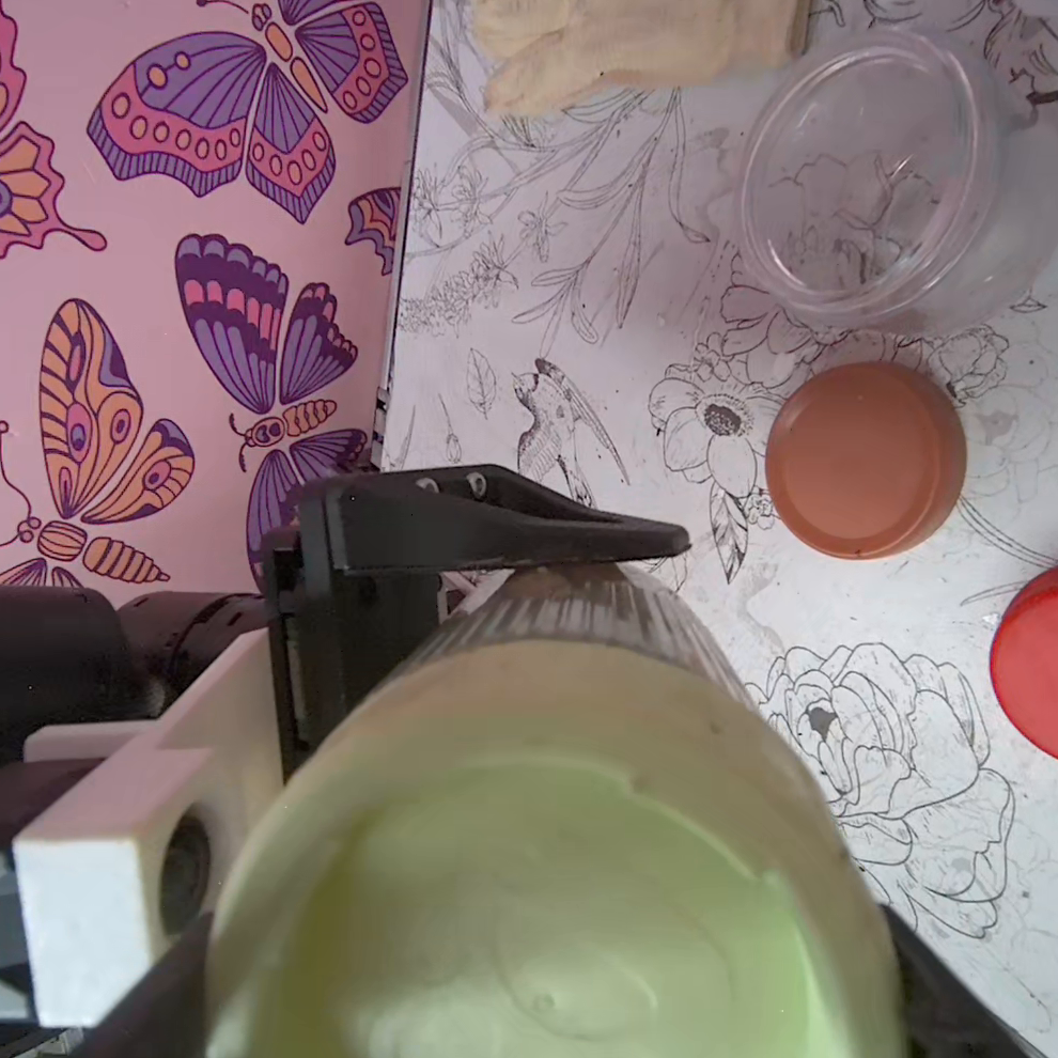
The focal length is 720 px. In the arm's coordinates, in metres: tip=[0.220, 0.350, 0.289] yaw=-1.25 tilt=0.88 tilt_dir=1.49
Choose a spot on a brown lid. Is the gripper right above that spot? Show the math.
Brown lid: at (864, 460)
Going straight down, the gripper lands at: (543, 955)
Gap right in the picture: about -0.080 m, ignoring height (the point only appears right of the landing spot because of the viewpoint)
Gap up in the picture: about 0.051 m
Picture right, in the arm's axes = (cos(yaw), sin(yaw)) = (cos(-1.25), sin(-1.25)) = (0.315, -0.949)
Picture up, in the arm's axes = (-sin(yaw), cos(yaw)) = (0.949, 0.315)
Move = gap right * picture right + gap up * picture up = -0.080 * (0.315, -0.949) + 0.051 * (0.949, 0.315) = (0.023, 0.092) m
Goal = tip + move = (0.220, 0.350) + (0.023, 0.092) = (0.243, 0.442) m
Length of the move = sqrt(0.023^2 + 0.092^2) = 0.095 m
Lined up (within 0.02 m)? 0.095 >= 0.02, so no
